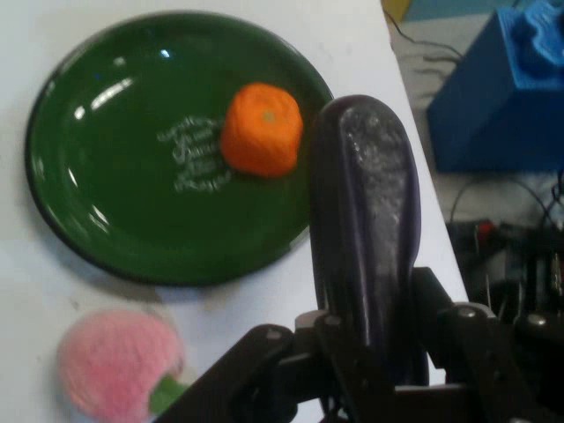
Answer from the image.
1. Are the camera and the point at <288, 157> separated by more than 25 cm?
yes
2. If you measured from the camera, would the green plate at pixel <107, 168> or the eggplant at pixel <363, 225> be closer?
eggplant
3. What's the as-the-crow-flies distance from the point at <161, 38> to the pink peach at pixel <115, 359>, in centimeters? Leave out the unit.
24.4
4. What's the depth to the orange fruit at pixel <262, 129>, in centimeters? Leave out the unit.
35.7
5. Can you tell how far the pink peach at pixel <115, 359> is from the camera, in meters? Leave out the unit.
0.296
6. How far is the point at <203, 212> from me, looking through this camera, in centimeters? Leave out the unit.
38.4
